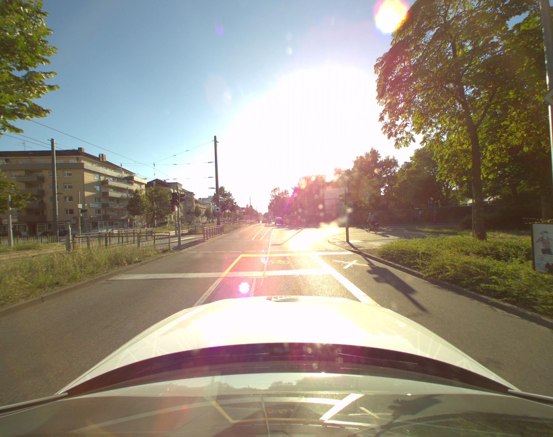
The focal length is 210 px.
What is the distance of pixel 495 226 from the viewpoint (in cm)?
1588

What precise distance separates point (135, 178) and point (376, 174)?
66561mm

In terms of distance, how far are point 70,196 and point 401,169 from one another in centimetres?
8637

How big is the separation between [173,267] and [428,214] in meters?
35.6

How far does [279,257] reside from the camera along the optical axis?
325 inches

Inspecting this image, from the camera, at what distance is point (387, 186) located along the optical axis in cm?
5326

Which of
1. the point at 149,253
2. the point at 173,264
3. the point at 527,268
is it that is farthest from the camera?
the point at 149,253

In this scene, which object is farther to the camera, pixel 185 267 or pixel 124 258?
pixel 124 258

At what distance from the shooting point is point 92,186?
47.2 m

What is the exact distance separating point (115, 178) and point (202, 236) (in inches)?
2068

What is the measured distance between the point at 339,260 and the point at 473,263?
3575 mm

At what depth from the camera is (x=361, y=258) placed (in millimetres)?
7601

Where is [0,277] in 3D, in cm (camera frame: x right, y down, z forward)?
(-719, 154, 532)

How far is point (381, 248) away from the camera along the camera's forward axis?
7.61m

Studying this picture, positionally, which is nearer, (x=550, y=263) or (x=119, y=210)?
(x=550, y=263)

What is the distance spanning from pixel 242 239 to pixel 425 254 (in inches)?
486

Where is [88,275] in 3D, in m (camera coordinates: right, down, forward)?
(-5.10, 1.53, 5.50)

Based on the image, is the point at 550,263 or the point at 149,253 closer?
the point at 550,263

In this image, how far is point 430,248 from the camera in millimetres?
6343

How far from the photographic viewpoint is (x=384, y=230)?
21.2 meters

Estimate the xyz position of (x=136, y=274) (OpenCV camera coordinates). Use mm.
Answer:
(-4203, 1629, 6021)

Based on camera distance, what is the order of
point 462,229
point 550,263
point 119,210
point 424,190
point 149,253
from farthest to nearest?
point 119,210 → point 424,190 → point 462,229 → point 149,253 → point 550,263

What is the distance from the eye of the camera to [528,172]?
13.3 metres
